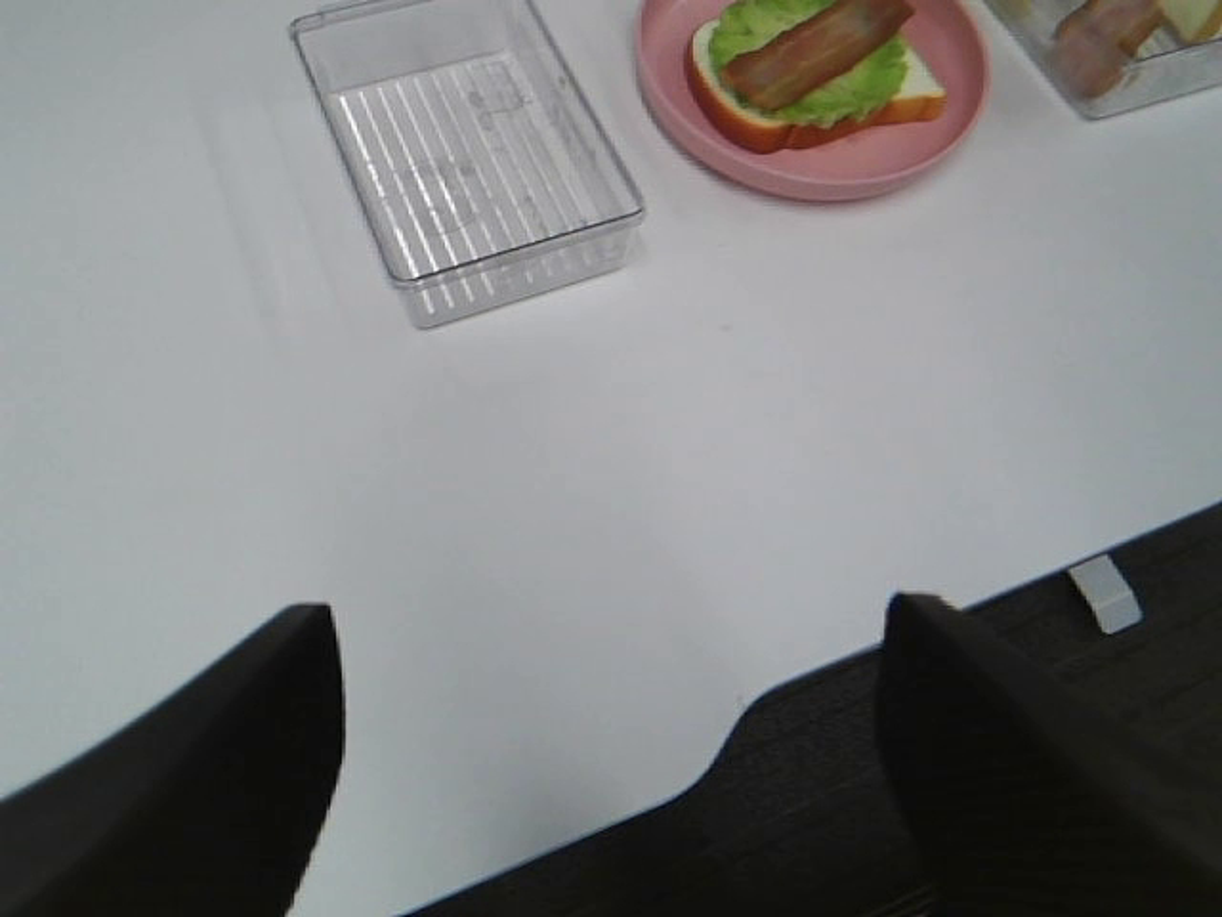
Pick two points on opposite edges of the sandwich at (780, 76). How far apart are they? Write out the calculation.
True span ~ 14.4 cm
Edges: (688, 76), (934, 76)
Apparent span = 934 - 688 = 246 px
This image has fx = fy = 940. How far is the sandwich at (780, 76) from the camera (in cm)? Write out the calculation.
Depth = focal length * true span / apparent span = 940 * 14.4 / 246 = 55.0 cm
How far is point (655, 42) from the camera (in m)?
0.571
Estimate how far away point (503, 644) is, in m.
0.412
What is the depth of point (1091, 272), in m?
0.528
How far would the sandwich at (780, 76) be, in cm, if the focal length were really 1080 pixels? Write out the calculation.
Depth = focal length * true span / apparent span = 1080 * 14.4 / 246 = 63.2 cm
